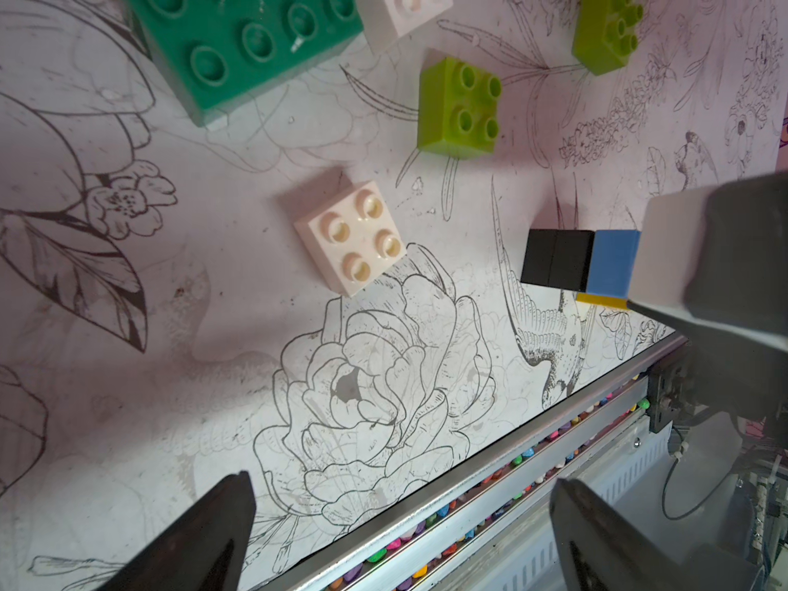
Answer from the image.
[request] how far forward along the gripper's pointing direction is the white brick relative to the finger tips
(Unit: centimeters)
[reply] 6.4
[request] Shift the hand to face the white brick: how much over and up or down (centimeters)? Use signs: + is right and up.
[reply] [-2.0, 5.0]
